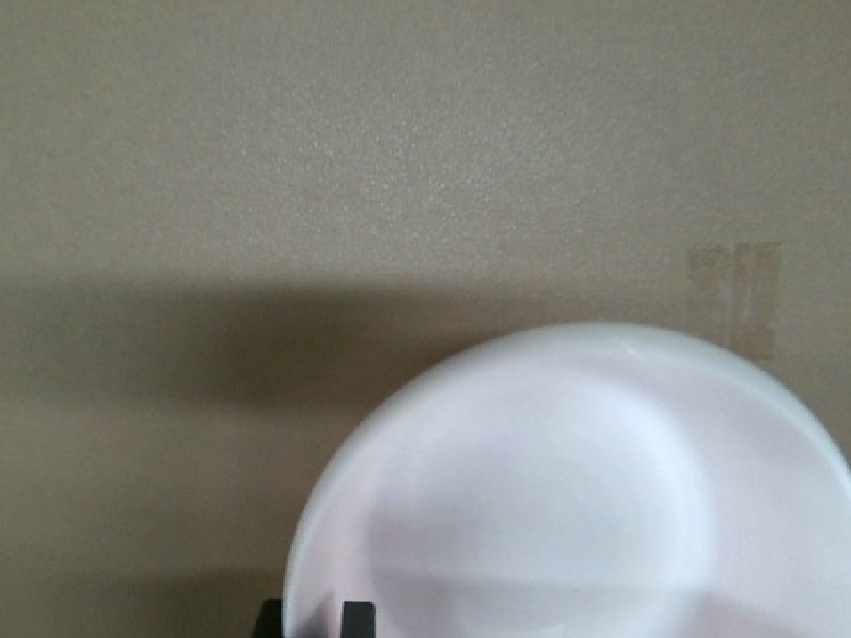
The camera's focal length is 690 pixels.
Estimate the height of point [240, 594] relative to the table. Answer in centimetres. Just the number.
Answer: 0.0
